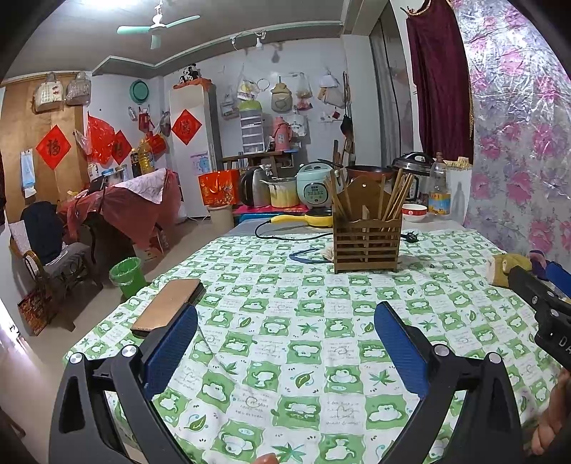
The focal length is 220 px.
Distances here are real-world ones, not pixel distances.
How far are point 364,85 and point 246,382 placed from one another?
8.565 feet

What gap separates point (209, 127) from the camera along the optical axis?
7.272 ft

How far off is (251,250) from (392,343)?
1.853 ft

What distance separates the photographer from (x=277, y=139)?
208.9 cm

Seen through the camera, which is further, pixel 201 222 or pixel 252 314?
pixel 201 222

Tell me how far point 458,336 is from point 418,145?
4.416 ft

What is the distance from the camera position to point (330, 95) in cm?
206.7

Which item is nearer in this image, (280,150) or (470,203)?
(470,203)

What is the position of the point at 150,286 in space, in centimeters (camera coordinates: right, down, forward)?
(-32.4, 10.4, 44.5)

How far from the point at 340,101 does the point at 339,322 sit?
2.527 m

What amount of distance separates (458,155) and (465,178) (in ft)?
0.415

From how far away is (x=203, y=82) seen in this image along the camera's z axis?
74.87 inches

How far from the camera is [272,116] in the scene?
227.0cm

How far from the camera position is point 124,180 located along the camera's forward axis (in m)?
1.423

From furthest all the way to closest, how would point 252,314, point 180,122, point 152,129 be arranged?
point 152,129, point 180,122, point 252,314

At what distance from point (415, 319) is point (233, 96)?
9.289 feet

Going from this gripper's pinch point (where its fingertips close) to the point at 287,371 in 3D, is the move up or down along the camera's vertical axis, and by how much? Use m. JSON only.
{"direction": "down", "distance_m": 0.119}

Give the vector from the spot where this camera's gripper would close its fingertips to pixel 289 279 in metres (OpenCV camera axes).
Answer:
(0.006, 0.040, 0.318)

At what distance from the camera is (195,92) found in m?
1.939

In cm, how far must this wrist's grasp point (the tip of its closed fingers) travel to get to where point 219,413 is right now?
16.3

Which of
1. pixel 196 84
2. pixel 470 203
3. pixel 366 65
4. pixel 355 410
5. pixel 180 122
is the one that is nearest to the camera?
pixel 355 410

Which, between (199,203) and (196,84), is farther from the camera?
(199,203)

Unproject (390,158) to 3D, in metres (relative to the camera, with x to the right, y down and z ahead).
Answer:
(1.178, -0.957, 2.153)

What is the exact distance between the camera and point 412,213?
0.763 meters

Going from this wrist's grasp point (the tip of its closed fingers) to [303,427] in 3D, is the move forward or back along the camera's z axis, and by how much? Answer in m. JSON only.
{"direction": "forward", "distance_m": 0.024}

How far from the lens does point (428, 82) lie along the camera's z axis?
0.778 m

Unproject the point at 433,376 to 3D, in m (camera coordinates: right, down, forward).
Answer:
(0.051, 0.046, 0.053)
